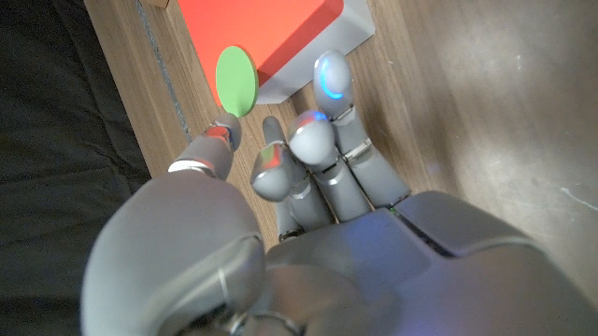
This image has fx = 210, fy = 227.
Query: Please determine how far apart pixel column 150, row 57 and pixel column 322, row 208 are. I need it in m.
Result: 0.457 metres.
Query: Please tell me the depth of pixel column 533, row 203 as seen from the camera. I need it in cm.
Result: 13.5 centimetres.
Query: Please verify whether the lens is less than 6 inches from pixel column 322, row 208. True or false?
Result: True.
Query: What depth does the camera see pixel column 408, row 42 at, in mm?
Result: 152 millimetres.
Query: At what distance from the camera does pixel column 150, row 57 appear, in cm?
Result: 38.9 centimetres.
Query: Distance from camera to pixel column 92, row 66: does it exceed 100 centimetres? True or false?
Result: False.
